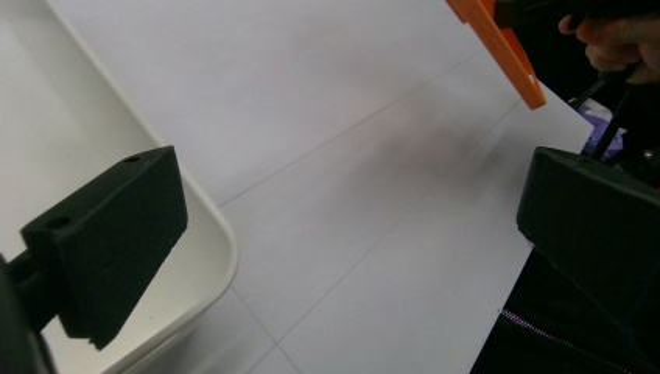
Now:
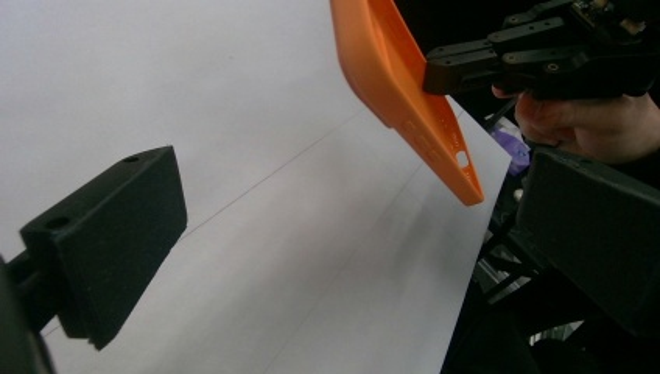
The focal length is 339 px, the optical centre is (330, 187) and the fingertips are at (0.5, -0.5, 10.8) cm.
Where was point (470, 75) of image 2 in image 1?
[531, 6]
